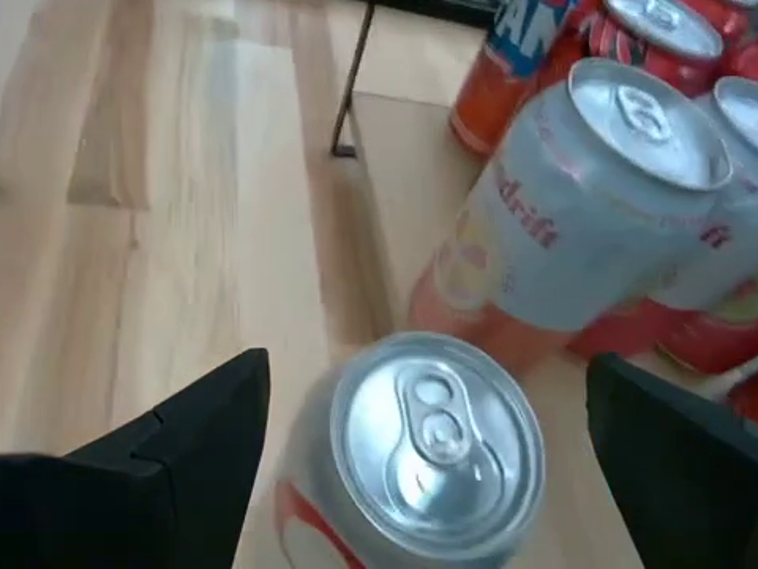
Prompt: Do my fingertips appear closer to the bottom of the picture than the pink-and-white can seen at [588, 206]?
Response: yes

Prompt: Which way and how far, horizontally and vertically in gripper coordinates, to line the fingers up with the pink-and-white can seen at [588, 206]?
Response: 46 mm to the right, 27 mm up

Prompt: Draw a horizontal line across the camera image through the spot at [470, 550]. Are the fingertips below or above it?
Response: above

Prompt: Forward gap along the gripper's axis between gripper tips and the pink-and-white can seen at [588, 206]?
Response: approximately 45 mm

